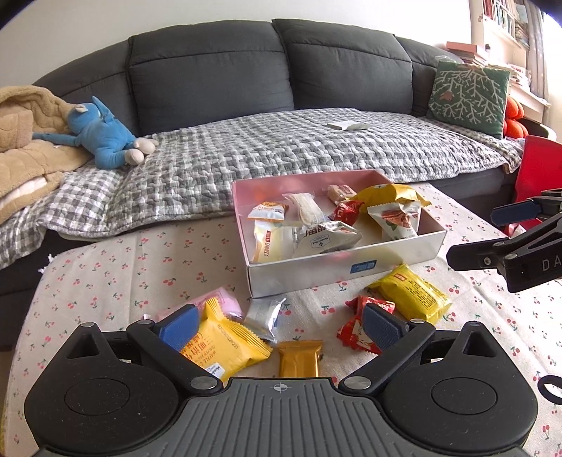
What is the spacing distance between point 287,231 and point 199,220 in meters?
0.161

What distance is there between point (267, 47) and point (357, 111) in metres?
0.417

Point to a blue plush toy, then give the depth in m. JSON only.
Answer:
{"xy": [102, 136], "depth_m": 0.534}

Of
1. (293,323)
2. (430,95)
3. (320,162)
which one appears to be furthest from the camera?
(430,95)

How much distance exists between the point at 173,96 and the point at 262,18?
0.595 metres

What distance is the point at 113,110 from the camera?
0.671 m

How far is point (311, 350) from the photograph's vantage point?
214 millimetres

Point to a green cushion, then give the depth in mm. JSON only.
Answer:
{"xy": [469, 94], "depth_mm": 767}

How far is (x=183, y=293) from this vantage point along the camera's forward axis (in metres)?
0.289

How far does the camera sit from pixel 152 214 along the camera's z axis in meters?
0.380

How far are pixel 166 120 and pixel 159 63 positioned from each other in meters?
0.226

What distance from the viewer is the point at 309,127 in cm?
60.5

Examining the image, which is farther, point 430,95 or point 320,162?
point 430,95

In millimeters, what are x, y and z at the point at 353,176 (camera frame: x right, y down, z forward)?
(124, -115, 434)

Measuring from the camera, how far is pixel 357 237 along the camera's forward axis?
0.846 ft

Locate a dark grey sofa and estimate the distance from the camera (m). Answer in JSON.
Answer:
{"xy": [210, 74], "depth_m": 0.726}

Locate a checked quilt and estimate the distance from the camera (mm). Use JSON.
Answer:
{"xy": [281, 147], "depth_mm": 483}

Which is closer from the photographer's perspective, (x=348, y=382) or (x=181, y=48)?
(x=348, y=382)

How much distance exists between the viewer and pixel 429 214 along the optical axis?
0.317 m

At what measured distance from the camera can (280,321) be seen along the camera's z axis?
25.4cm

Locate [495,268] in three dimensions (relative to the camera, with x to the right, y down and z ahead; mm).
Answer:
(136, 16, 126)

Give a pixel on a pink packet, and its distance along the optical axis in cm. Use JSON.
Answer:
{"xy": [230, 304], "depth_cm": 24.8}

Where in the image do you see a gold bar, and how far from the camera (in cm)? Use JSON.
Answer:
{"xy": [300, 358], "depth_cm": 20.8}
